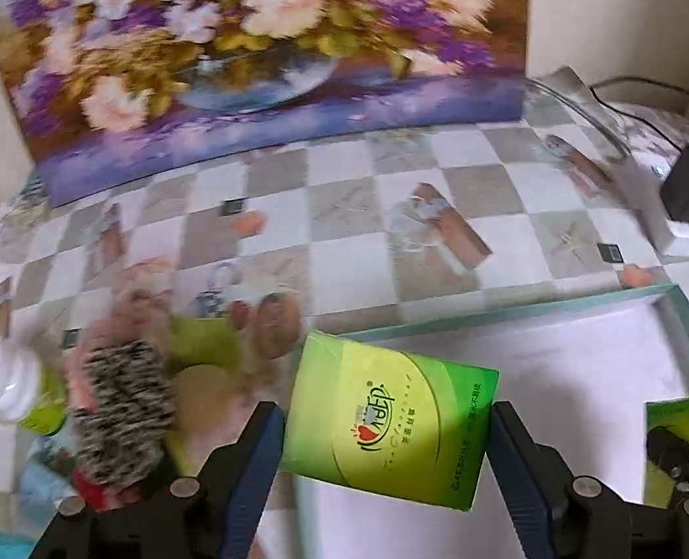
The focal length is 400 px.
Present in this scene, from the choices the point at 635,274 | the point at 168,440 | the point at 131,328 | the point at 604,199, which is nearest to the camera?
the point at 168,440

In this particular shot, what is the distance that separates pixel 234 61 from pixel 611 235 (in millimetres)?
394

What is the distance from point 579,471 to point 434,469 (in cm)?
16.6

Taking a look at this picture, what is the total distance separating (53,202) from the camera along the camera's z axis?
428 mm

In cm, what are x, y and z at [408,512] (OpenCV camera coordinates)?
(3.6, 14.0, 20.9)

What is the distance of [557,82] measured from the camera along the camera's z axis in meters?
0.433

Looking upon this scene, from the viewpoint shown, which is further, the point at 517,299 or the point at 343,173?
the point at 343,173

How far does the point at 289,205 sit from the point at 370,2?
0.213 metres

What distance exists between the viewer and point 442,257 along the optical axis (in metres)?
0.307

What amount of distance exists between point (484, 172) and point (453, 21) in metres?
0.160

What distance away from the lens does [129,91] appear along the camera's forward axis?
1.160 ft

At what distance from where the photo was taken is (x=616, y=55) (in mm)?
397

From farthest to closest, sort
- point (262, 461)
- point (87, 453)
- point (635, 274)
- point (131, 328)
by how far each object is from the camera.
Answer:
point (635, 274) → point (131, 328) → point (87, 453) → point (262, 461)

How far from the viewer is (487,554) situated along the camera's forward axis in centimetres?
18.6

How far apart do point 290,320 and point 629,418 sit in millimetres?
258

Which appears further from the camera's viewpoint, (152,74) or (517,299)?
(152,74)

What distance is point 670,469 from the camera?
0.122m

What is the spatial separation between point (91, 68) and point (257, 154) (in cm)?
22.2

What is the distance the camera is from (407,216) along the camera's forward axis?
333 millimetres

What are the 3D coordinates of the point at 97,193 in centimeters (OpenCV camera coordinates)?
(-31.4, -11.3, 43.1)

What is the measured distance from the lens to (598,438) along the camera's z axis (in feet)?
0.696

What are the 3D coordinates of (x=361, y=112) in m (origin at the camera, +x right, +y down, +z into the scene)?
(0.015, -0.176, 0.396)
